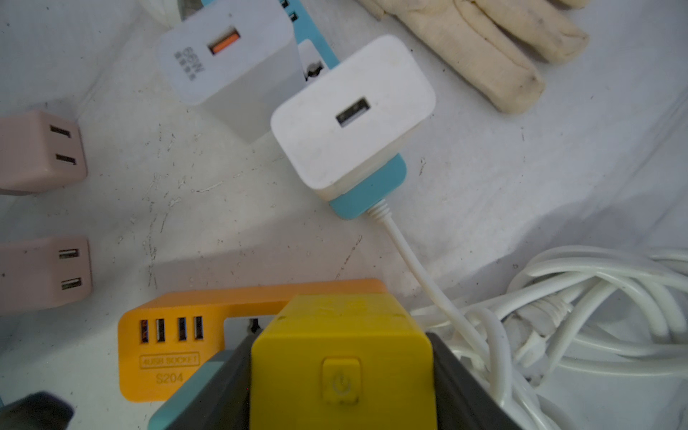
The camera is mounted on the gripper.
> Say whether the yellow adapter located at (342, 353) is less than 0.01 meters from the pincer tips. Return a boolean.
False
